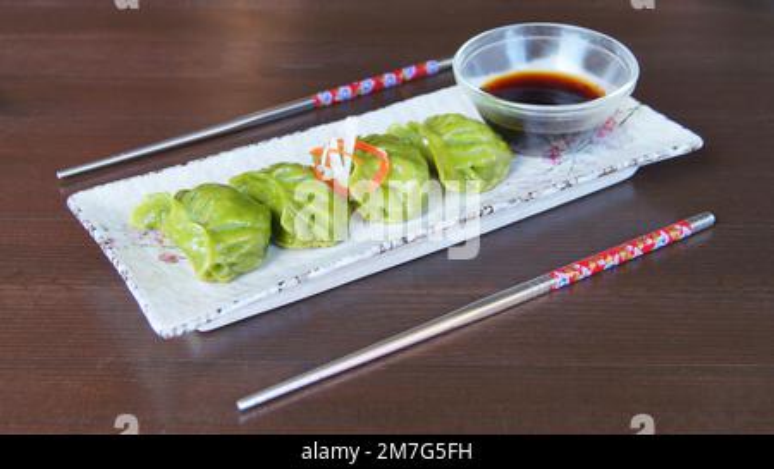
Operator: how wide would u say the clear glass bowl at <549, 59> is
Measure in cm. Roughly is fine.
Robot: 8 centimetres.
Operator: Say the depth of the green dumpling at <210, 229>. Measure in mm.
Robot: 526 millimetres.
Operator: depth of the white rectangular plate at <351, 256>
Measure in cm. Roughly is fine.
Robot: 53 centimetres.
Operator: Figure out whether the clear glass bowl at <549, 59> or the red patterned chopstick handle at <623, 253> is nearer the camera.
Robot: The red patterned chopstick handle.
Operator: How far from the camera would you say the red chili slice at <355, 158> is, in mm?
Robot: 559 millimetres.
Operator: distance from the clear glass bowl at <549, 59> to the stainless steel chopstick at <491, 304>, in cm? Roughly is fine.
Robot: 17 centimetres.
